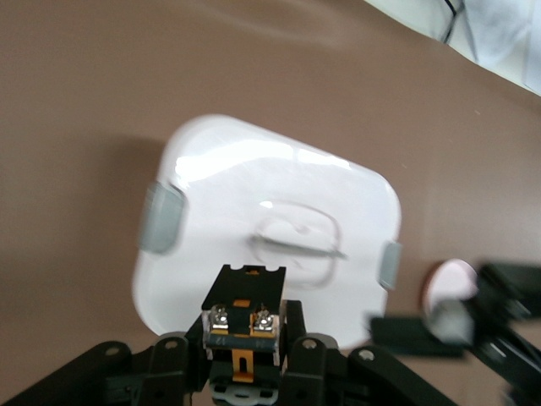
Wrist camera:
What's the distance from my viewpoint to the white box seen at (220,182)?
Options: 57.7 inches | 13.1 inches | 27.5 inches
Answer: 13.1 inches
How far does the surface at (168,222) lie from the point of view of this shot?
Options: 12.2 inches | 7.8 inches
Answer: 12.2 inches
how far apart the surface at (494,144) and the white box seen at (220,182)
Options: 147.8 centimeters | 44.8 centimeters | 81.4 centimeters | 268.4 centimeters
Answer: 81.4 centimeters
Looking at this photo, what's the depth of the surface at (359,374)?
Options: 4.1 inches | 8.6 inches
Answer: 4.1 inches
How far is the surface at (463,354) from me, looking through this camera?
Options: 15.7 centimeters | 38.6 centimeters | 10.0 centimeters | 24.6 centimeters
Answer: 24.6 centimeters
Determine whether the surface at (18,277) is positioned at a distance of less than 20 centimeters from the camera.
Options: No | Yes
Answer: No
